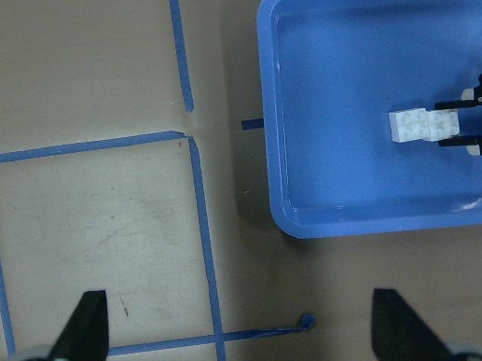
### What distance lies between the tray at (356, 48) and the tips of the gripper? Reply in plain English.
That's about 14.8 in.

